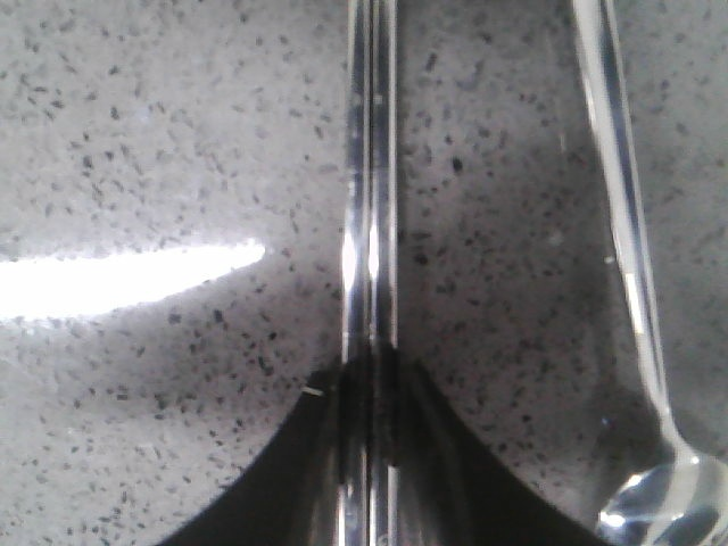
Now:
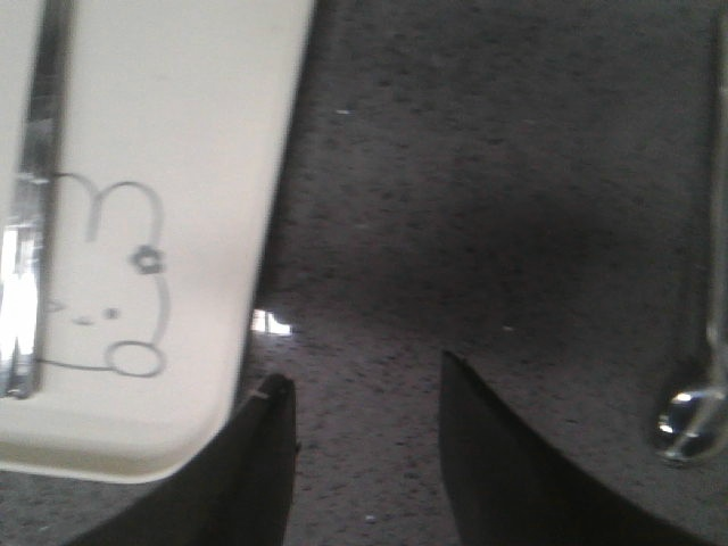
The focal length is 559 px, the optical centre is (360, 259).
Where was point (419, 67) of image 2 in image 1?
out of view
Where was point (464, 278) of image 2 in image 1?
[179, 369]
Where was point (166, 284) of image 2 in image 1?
out of view
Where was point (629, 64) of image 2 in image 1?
out of view
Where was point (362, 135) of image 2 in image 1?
out of view
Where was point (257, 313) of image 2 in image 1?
out of view
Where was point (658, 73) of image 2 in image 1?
out of view
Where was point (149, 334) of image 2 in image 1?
out of view
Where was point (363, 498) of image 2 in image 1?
out of view
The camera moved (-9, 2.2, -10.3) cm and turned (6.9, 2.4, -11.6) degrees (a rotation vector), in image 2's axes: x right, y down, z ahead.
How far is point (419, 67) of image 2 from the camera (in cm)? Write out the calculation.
Match in image 1: out of view, so can't triangulate
Depth ≈ 20.8 cm
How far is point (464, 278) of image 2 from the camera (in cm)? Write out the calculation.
Match in image 1: (179, 369)
Lens distortion: small
With the camera's turn undone = (179, 369) rotated by (-6.9, -2.4, 11.6) degrees = (121, 399)
Parallax in x = 121 − 464 = -343 px
Pixels from centre = 121 − 360 = -239 px
Depth = (focal length × move right − pixels from centre × move ahead) / parallax = (559 × (-9) − (-239) × (-10.3)) / (-343) = (-5031 − 2461.7) / (-343) = -7492.7 / (-343) = 21.8 cm
